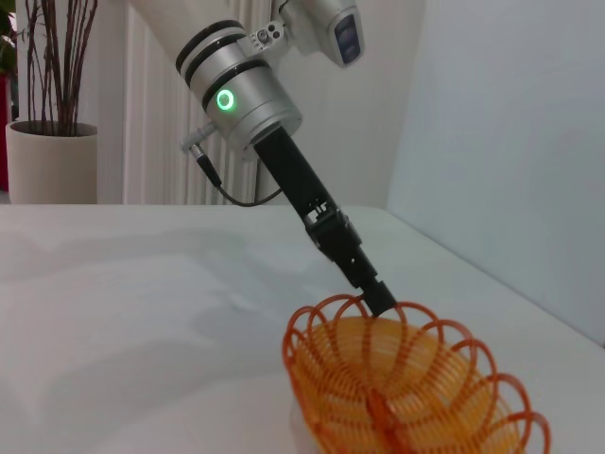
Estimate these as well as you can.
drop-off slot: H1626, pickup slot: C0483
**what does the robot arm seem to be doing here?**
gripping or moving a basket

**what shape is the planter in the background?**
It's roughly cylindrical, with a rounded rim.

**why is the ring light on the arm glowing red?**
It isn't red, the ring light on the arm is glowing green.

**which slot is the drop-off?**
H1626

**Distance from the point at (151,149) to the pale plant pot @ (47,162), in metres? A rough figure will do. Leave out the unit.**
0.5

